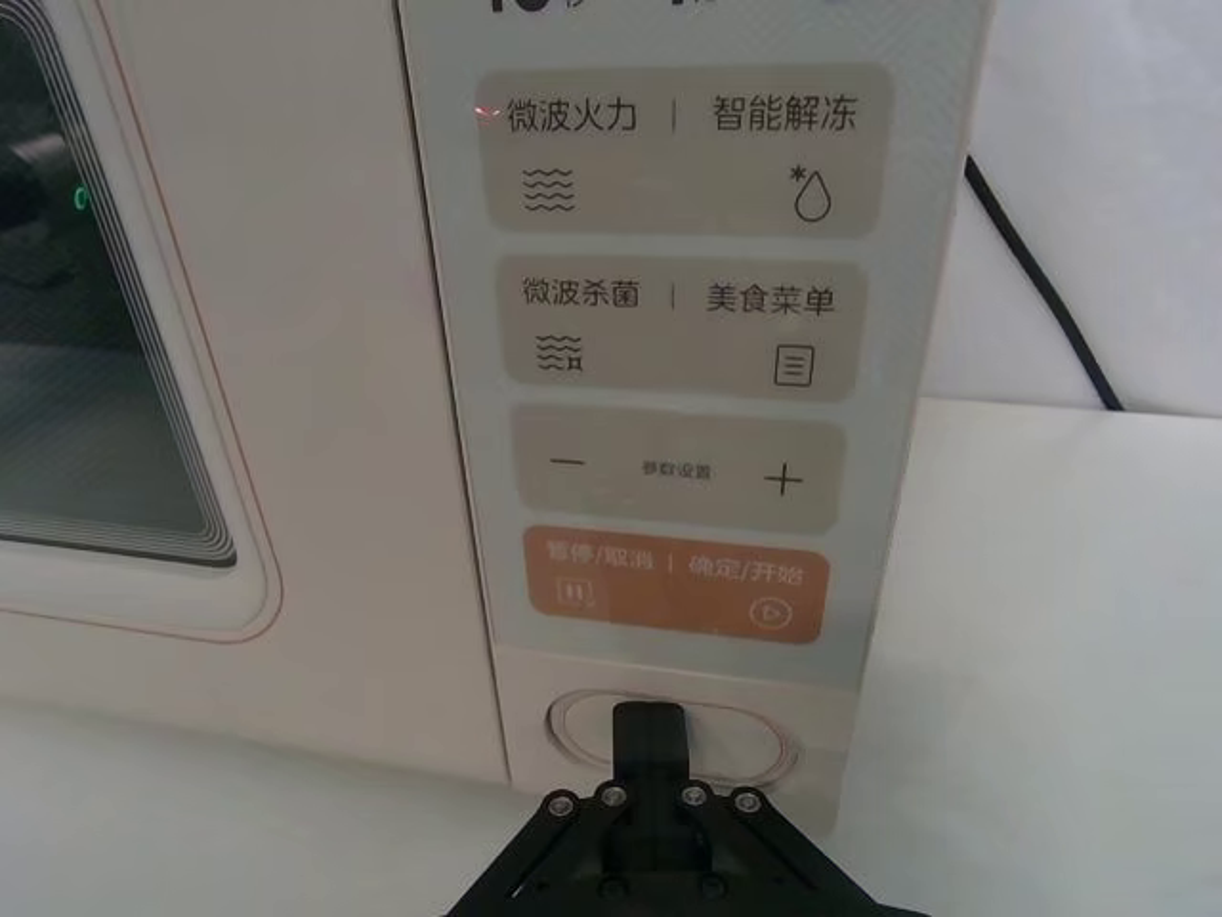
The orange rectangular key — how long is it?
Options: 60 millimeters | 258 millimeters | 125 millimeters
60 millimeters
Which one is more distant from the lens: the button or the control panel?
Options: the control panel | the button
the button
